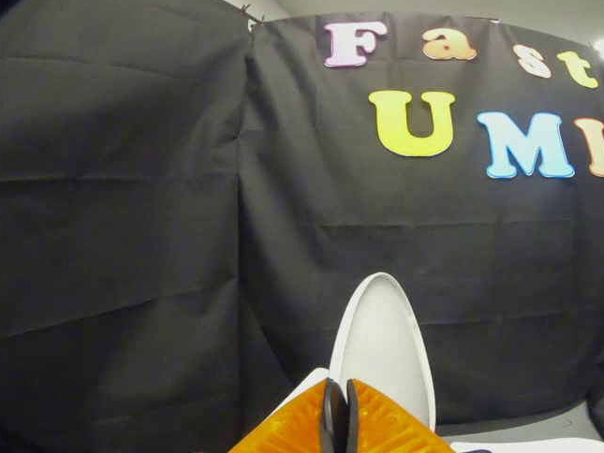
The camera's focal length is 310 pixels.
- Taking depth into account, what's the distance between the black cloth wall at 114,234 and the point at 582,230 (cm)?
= 154
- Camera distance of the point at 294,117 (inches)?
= 43
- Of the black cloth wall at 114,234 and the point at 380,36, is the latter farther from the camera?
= yes
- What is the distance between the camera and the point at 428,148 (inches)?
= 40
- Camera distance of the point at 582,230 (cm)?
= 81
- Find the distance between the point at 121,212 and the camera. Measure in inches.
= 28
